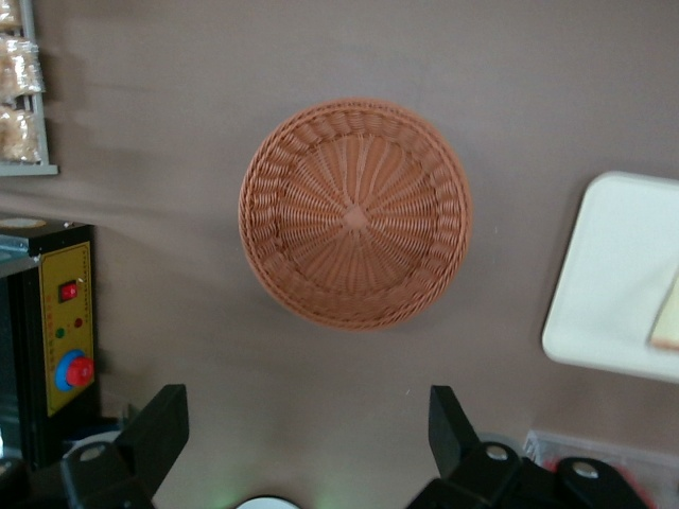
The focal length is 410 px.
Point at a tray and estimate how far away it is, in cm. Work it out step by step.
Pixel: (615, 276)
Edge pixels: (608, 370), (637, 175)
Apparent span = √((637 − 608)² + (370 − 175)²) = 197 px
True span ≈ 27.7 cm
Depth = focal length × true span ÷ apparent span = 410 × 27.7 ÷ 197 = 57.6 cm
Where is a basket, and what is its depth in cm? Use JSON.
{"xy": [355, 212], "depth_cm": 56.3}
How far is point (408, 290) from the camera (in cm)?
55.7
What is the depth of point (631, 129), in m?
0.520
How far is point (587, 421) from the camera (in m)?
0.620
